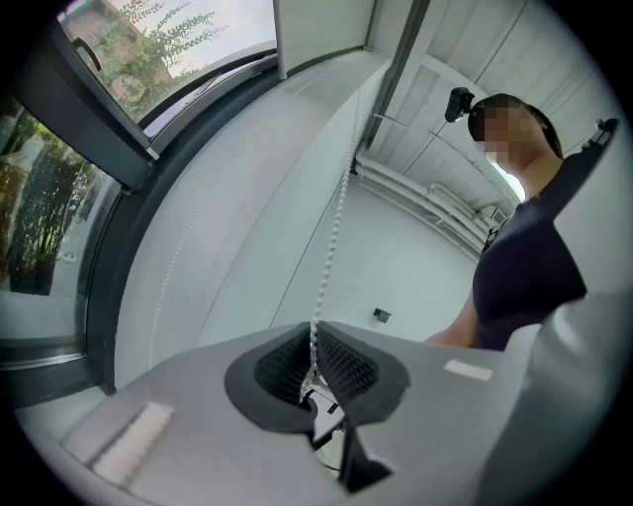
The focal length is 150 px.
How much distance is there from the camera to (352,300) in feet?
5.538

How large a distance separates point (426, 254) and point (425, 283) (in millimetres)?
414

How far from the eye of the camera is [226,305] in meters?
0.239

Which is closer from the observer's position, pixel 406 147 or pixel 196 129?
pixel 196 129

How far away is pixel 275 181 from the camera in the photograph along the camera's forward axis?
229 millimetres

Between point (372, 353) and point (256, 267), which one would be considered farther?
point (256, 267)

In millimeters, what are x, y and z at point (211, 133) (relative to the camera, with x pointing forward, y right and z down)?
(249, -229, -265)

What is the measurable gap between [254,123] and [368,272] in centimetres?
180.7

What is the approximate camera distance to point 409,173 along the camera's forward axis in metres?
1.723

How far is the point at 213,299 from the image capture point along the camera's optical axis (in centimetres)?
19.0

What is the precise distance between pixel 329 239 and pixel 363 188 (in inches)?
37.53

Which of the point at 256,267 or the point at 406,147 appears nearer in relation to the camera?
the point at 256,267

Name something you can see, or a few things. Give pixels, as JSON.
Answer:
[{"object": "white panel", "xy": [323, 30]}, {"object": "beads", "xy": [333, 238]}]

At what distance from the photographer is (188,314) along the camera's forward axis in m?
0.184

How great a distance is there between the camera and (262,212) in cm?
22.0

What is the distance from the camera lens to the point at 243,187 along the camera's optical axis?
0.228 meters

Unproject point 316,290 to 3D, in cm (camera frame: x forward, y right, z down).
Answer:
(165.4, 5.4, 45.4)

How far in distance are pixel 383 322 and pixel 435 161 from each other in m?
2.094
